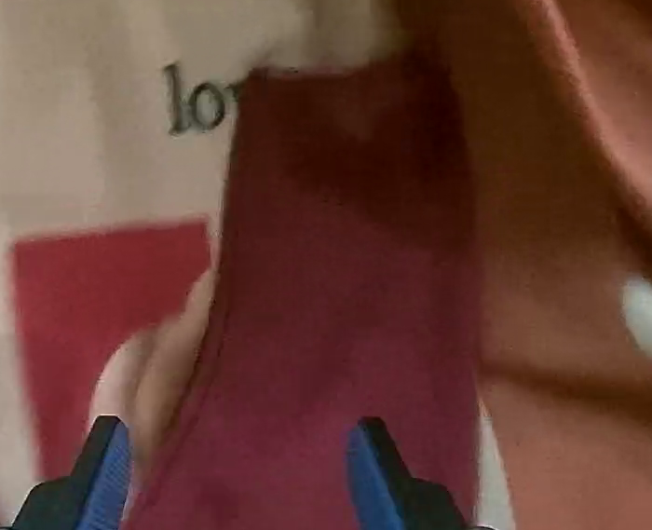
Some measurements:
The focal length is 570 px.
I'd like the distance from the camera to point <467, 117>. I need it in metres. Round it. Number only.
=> 0.21
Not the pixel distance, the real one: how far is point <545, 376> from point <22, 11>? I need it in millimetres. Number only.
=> 234
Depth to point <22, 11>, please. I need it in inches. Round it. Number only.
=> 7
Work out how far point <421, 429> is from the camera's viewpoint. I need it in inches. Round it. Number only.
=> 8
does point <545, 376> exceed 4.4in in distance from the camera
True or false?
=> true
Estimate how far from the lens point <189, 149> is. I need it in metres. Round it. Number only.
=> 0.21
